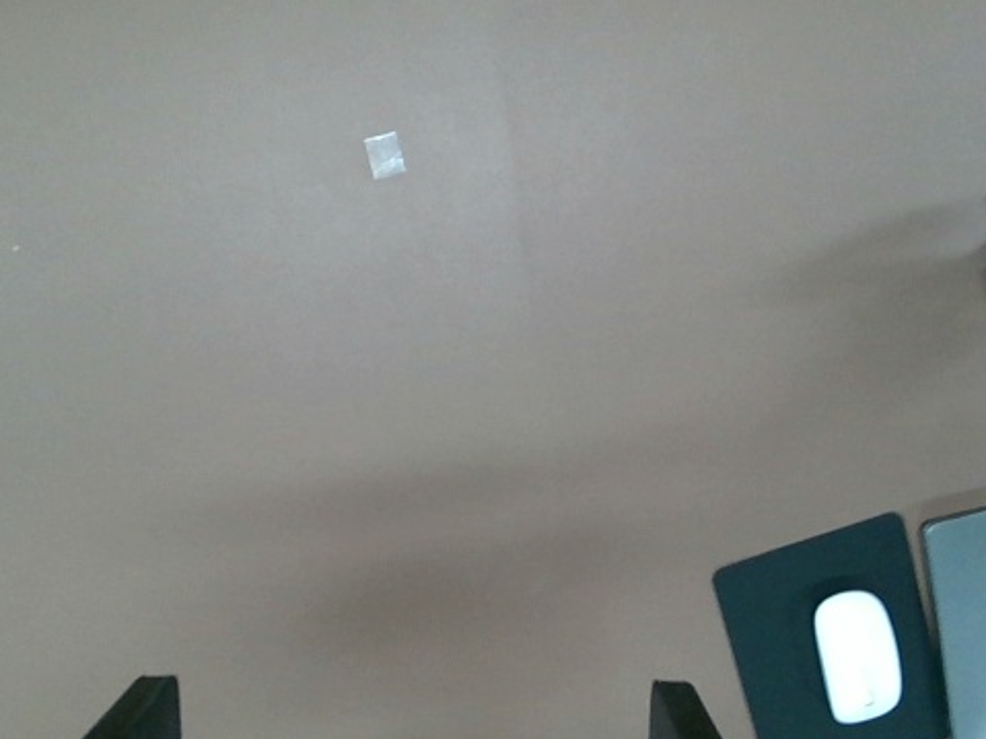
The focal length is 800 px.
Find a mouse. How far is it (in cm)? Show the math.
Pixel: (853, 622)
Edge pixels: (822, 663), (896, 648)
Apparent size = sqrt((896 - 822)^2 + (663 - 648)^2) = 76 px
Real size: about 6.1 cm
Depth = focal length * real size / apparent size = 800 * 6.1 / 76 = 64.2 cm
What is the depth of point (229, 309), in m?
0.597
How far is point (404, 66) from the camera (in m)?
0.576
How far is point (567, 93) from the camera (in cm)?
58.3
